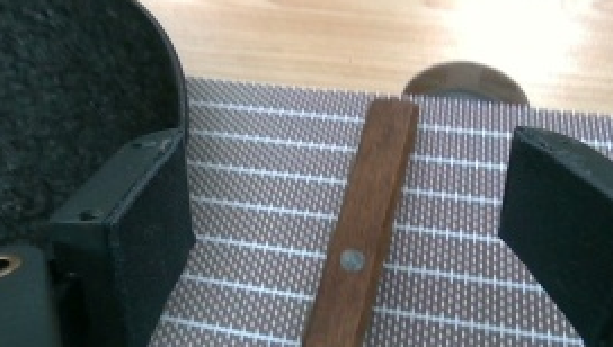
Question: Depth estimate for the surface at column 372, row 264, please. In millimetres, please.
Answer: About 123 millimetres.

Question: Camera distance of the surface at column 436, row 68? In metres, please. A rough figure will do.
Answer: It's 0.21 metres away.

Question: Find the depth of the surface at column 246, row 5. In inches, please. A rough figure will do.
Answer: Roughly 10 inches.

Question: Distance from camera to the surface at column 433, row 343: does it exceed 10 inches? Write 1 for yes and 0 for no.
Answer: 0

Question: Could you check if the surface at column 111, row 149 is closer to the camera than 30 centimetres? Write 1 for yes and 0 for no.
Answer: 1

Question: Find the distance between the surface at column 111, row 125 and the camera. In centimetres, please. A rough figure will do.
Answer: Roughly 16 centimetres from the viewpoint.

